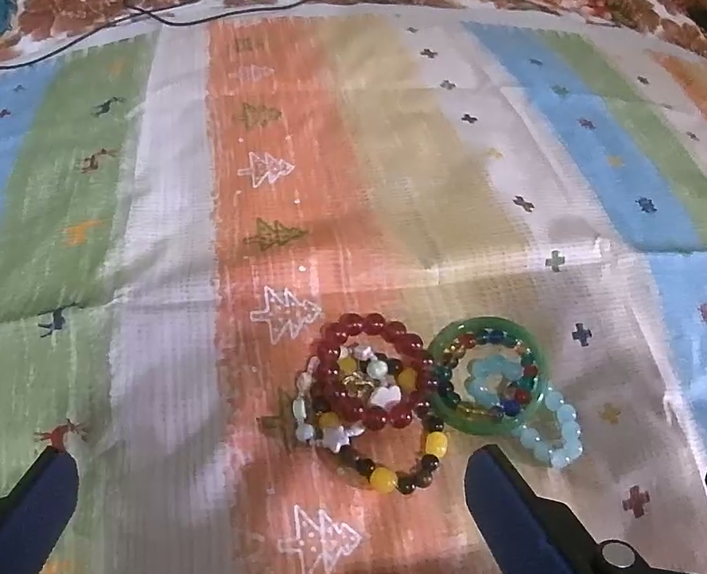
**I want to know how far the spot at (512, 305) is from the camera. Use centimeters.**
approx. 31.0 centimeters

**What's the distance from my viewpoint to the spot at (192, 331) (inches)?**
approx. 10.8 inches

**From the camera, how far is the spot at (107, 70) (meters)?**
approx. 0.440 meters

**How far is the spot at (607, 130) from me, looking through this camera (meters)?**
approx. 0.447 meters

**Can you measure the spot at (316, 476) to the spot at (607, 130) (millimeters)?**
approx. 441 millimeters

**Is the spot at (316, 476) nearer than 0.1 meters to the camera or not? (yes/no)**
no

